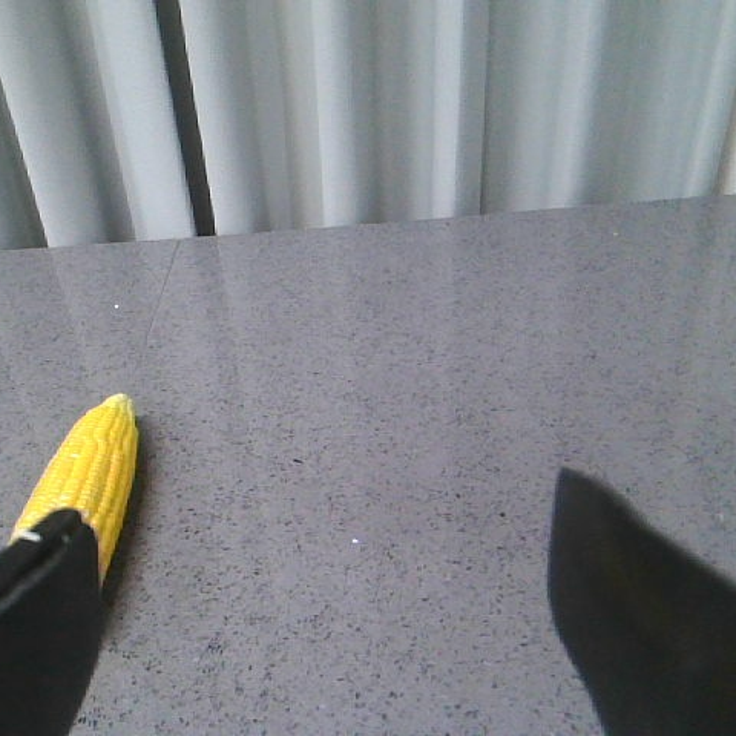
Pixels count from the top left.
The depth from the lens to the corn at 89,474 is 0.40 meters.
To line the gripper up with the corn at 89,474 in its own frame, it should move 0.12 meters left and 0.13 meters down.
